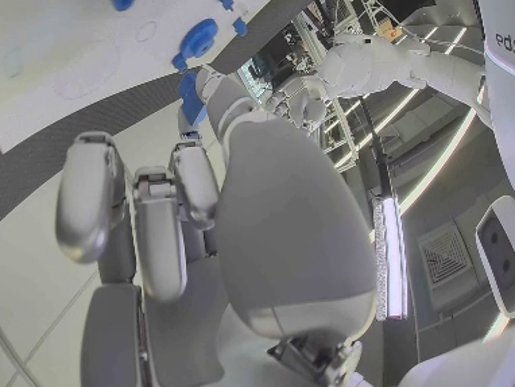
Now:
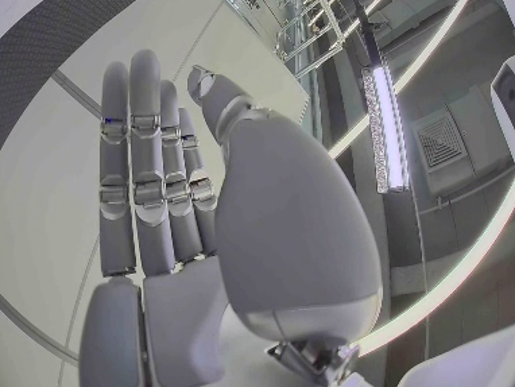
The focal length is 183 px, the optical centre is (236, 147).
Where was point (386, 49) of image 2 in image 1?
[397, 161]
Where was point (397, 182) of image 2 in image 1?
[396, 310]
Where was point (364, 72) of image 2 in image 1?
[375, 201]
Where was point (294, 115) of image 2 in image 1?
hidden
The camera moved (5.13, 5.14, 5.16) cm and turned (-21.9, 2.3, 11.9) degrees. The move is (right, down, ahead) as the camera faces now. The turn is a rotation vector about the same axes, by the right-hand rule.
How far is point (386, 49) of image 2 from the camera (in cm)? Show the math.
Match in image 1: (397, 161)
Lens distortion: too large to triangulate
Depth ~ 255.9 cm
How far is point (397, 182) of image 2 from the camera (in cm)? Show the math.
Match in image 1: (396, 310)
Lens distortion: too large to triangulate
Depth ~ 42.6 cm
